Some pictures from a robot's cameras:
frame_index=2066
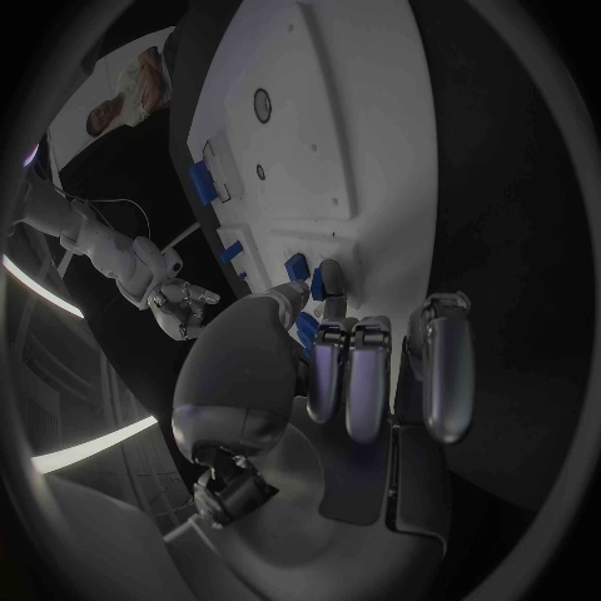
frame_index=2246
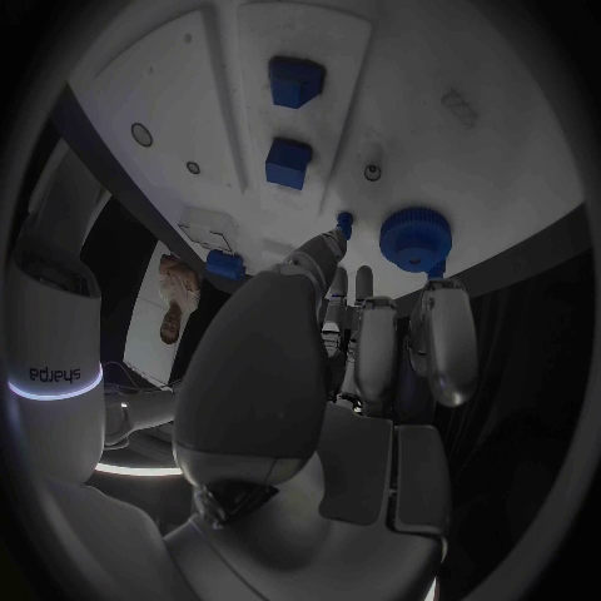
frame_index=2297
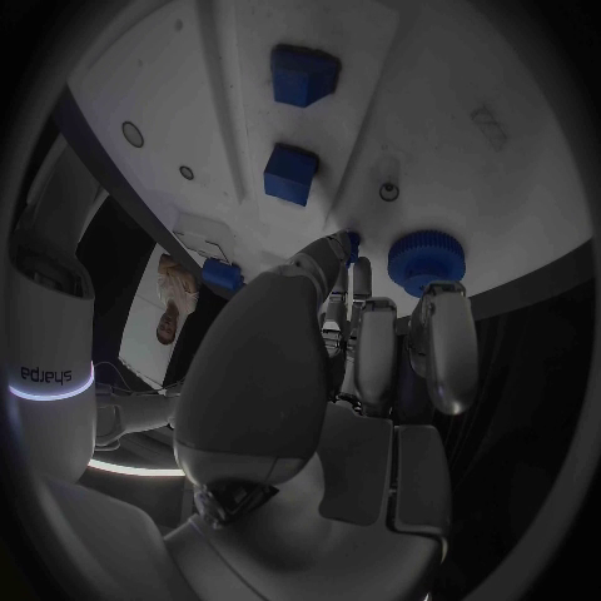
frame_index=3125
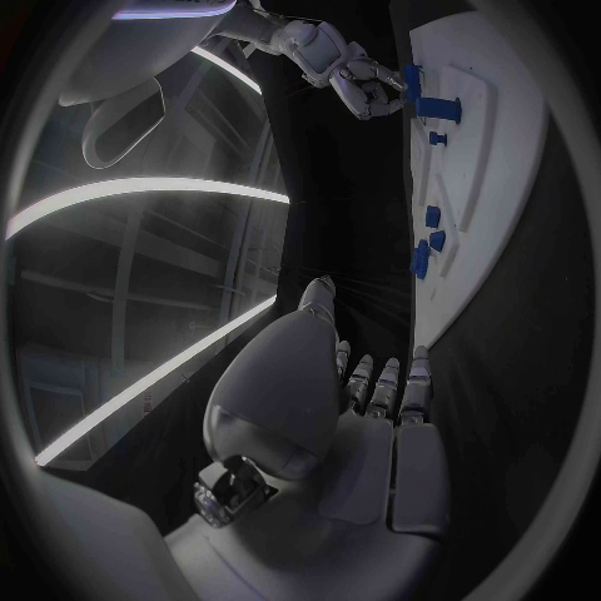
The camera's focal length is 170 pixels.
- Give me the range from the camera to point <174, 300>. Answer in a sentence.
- Along the camera's viewing axis, point <174, 300> is 174.8 centimeters out.
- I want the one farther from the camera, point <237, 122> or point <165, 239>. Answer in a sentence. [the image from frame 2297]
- Comparing how far point <237, 122> and point <165, 239> are from the camera, the farther is point <165, 239>.
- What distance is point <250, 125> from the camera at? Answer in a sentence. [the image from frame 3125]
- Relative to the camera, point <250, 125> sits at a depth of 230.1 centimeters.
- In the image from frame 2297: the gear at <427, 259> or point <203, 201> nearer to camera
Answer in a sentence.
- Of point <203, 201> and the gear at <427, 259>, the one nearer the lens is the gear at <427, 259>.
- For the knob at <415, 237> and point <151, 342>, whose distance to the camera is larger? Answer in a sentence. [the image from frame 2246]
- Depth comparison of the knob at <415, 237> and point <151, 342>: the farther is point <151, 342>.
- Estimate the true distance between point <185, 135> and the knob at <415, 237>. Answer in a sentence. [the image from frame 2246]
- The segment joining point <185, 135> and the knob at <415, 237> has a length of 17.1 centimeters.
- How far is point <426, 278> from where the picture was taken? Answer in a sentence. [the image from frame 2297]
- As far as I can tell, point <426, 278> is 9.7 centimeters from the camera.
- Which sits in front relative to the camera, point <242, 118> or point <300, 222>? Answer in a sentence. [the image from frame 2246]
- Measured from the camera, the closer of point <242, 118> and point <300, 222> is point <242, 118>.
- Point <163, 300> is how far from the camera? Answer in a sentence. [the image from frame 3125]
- The camera sees point <163, 300> at a depth of 161.2 centimeters.
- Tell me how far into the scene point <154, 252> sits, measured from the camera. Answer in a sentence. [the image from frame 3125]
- The range from the camera to point <154, 252> is 144.2 centimeters.
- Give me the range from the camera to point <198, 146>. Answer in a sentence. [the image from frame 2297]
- The depth of point <198, 146> is 7.3 centimeters.
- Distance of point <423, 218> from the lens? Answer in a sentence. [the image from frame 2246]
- Point <423, 218> lies at roughly 9.3 centimeters from the camera.
